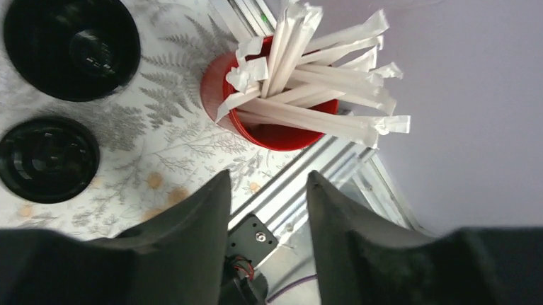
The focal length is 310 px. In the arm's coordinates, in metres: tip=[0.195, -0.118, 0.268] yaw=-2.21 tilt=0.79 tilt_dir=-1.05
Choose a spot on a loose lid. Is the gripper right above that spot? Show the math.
Loose lid: at (47, 158)
Where the gripper would land: (193, 122)
Error right in the picture ≈ -0.157 m
Error up in the picture ≈ -0.028 m
Picture right, in the arm's axes = (cos(yaw), sin(yaw)) = (cos(-2.21), sin(-2.21)) = (-0.597, -0.803)
Picture up, in the arm's axes = (-sin(yaw), cos(yaw)) = (0.803, -0.597)
Move = error right × picture right + error up × picture up = -0.157 × (-0.597, -0.803) + (-0.028) × (0.803, -0.597) = (0.071, 0.143) m
New position = tip + move = (0.195, -0.118) + (0.071, 0.143) = (0.266, 0.025) m
Length of the move = √(0.071² + 0.143²) = 0.160 m
Lined up (within 0.02 m)? 0.160 ≥ 0.02, so no
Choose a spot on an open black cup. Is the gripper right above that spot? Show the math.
Open black cup: at (71, 40)
Where the gripper would land: (193, 122)
Error right in the picture ≈ -0.118 m
Error up in the picture ≈ 0.090 m
Picture right, in the arm's axes = (cos(yaw), sin(yaw)) = (cos(-2.21), sin(-2.21)) = (-0.597, -0.803)
Picture up, in the arm's axes = (-sin(yaw), cos(yaw)) = (0.803, -0.597)
Move = error right × picture right + error up × picture up = -0.118 × (-0.597, -0.803) + 0.090 × (0.803, -0.597) = (0.143, 0.041) m
New position = tip + move = (0.195, -0.118) + (0.143, 0.041) = (0.338, -0.077) m
Length of the move = √(0.143² + 0.041²) = 0.149 m
Lined up (within 0.02 m)? 0.149 ≥ 0.02, so no
